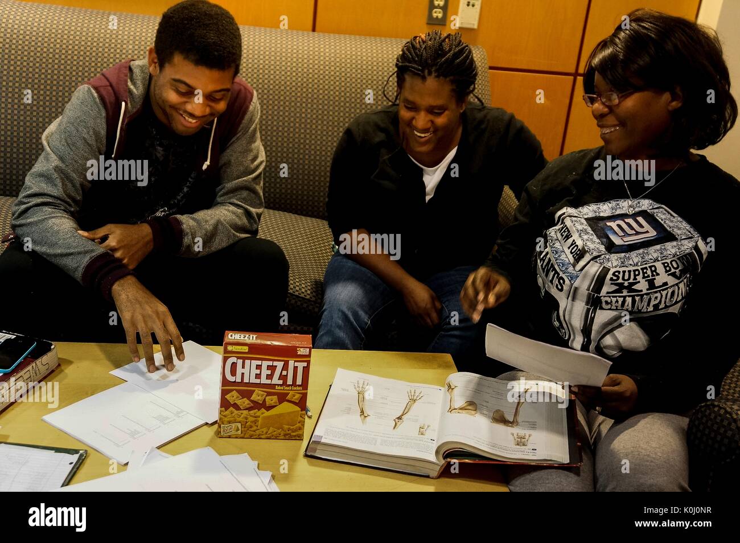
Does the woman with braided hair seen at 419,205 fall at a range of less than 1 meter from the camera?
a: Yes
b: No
b: No
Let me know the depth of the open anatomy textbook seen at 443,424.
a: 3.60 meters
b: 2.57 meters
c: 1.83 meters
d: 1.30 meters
c: 1.83 meters
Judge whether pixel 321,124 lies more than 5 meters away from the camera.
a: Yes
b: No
b: No
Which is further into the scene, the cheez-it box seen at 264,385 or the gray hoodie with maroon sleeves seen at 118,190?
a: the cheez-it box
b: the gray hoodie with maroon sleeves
b: the gray hoodie with maroon sleeves
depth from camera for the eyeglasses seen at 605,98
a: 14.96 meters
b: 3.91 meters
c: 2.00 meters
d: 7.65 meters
c: 2.00 meters
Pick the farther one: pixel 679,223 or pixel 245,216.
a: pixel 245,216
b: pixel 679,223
a: pixel 245,216
